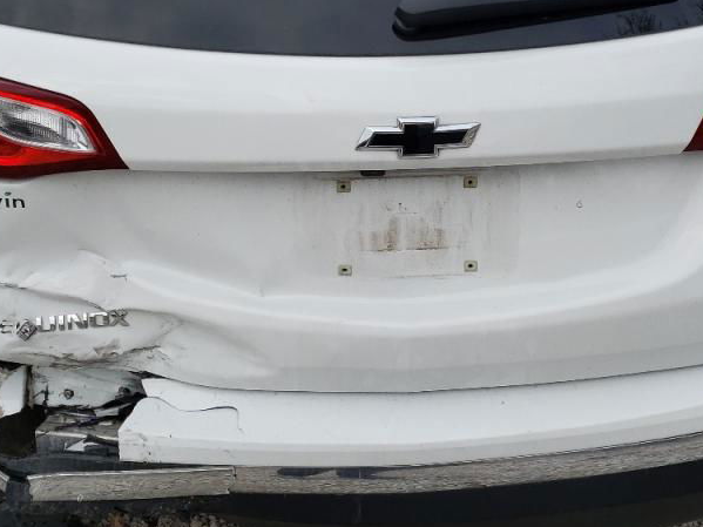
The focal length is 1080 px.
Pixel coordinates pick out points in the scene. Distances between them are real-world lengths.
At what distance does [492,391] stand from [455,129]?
482mm

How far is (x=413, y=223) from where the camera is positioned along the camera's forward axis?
5.93ft

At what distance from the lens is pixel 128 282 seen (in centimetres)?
186

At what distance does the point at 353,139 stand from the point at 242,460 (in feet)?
1.91

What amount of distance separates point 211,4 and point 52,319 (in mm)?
613

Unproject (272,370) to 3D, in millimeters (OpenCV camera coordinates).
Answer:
(-132, 177, 1858)

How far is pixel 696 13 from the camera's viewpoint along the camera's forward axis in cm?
181

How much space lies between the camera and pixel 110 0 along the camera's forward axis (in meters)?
1.80

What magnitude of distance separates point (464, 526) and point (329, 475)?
0.26 metres

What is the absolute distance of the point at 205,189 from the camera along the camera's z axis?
1.79m

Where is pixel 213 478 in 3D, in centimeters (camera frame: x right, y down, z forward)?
(-23, 36, 189)

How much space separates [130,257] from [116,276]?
0.04m

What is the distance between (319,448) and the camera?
185cm

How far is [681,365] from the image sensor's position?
193cm

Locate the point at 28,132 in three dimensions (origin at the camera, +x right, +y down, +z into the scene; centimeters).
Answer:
(-53, -22, 179)

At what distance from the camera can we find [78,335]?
191 centimetres

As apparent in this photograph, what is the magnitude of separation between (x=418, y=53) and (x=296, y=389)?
61 centimetres

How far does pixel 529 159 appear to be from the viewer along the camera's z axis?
1736mm
